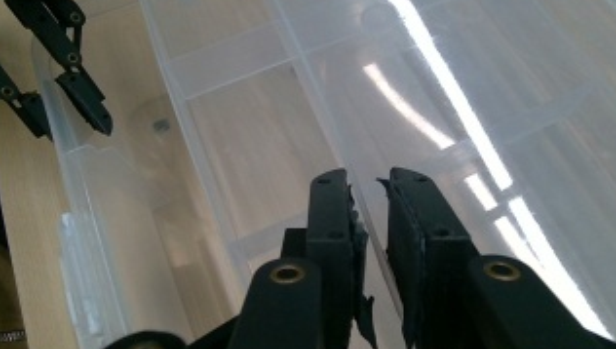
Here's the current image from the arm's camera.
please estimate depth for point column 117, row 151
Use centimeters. 33.6 centimeters
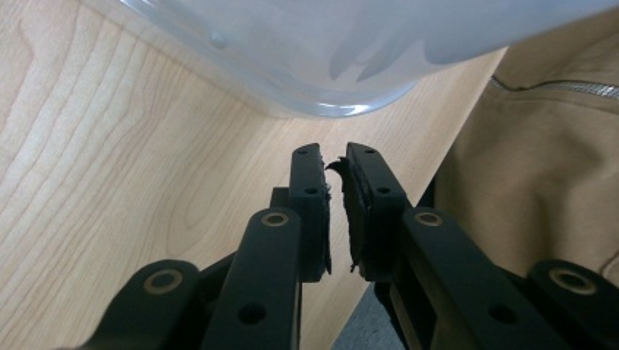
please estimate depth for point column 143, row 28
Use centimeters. 17.8 centimeters
